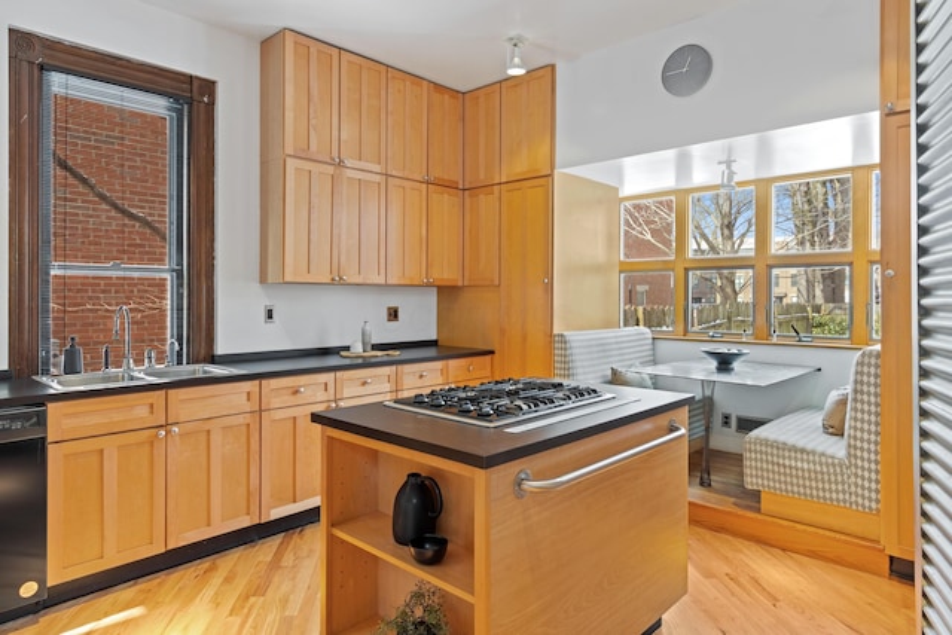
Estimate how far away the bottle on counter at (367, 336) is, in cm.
396.7
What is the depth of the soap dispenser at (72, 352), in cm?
285.2
